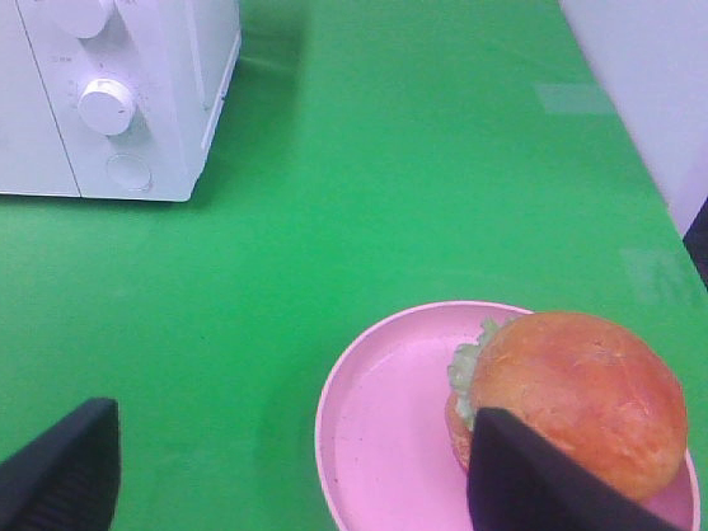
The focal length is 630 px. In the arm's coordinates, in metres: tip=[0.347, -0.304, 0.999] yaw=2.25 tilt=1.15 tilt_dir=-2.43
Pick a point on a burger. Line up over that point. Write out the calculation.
Burger: at (575, 388)
Spot straight below the gripper: below the image
Offset right in the image ≈ 0.121 m
Offset up in the image ≈ 0.110 m
Image right, in the arm's axes = (cos(yaw), sin(yaw)) = (cos(2.25), sin(2.25)) = (-0.628, 0.778)
Image up, in the arm's axes = (-sin(yaw), cos(yaw)) = (-0.778, -0.628)
Move = offset right · image right + offset up · image up = 0.121 · (-0.628, 0.778) + 0.110 · (-0.778, -0.628) = (-0.162, 0.025) m
Target = tip + move = (0.347, -0.304) + (-0.162, 0.025) = (0.185, -0.279) m
Distance to move = √((-0.162)² + 0.025²) = 0.164 m
Lined up before the move (within 0.02 m)? 0.164 ≥ 0.02, so no
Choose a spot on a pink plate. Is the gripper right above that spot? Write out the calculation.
Pink plate: at (385, 445)
Spot straight below the gripper: below the image
Offset right in the image ≈ 0.040 m
Offset up in the image ≈ 0.136 m
Image right, in the arm's axes = (cos(yaw), sin(yaw)) = (cos(2.25), sin(2.25)) = (-0.628, 0.778)
Image up, in the arm's axes = (-sin(yaw), cos(yaw)) = (-0.778, -0.628)
Move = offset right · image right + offset up · image up = 0.040 · (-0.628, 0.778) + 0.136 · (-0.778, -0.628) = (-0.131, -0.054) m
Target = tip + move = (0.347, -0.304) + (-0.131, -0.054) = (0.216, -0.358) m
Distance to move = √((-0.131)² + (-0.054)²) = 0.142 m
Lined up (within 0.02 m)? 0.142 ≥ 0.02, so no
